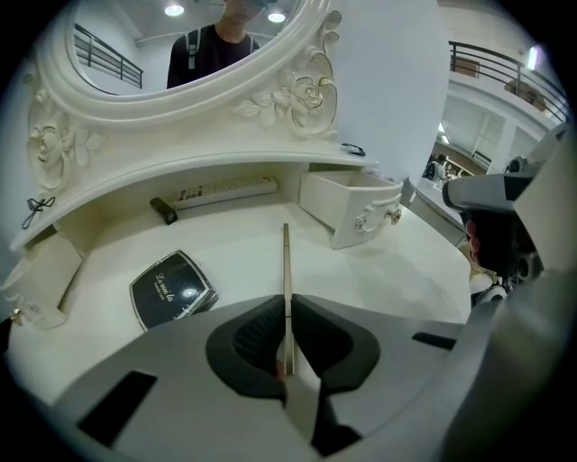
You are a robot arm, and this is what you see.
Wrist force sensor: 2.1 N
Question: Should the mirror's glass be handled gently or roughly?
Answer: Gently

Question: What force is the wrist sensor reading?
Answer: The wrist force sensor reads 2.1 N.

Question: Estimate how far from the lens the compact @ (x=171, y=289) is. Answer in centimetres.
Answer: 8.5 cm

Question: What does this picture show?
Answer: A gripper holds a thin stick over a white vanity table with a carved mirror frame, open drawers and a few small items on it.

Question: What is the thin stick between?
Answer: The thin stick is between the black fingers of the gripper.

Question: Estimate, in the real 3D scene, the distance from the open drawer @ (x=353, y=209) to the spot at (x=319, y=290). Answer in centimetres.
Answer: 9.0 cm

